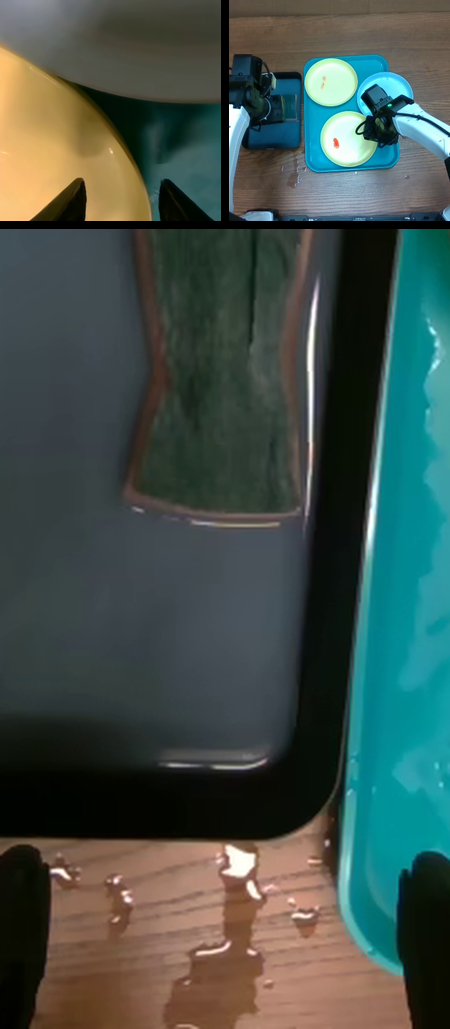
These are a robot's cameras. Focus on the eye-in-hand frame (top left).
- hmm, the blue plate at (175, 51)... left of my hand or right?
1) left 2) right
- 2) right
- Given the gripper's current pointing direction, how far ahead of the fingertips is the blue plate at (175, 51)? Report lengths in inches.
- 0.5 inches
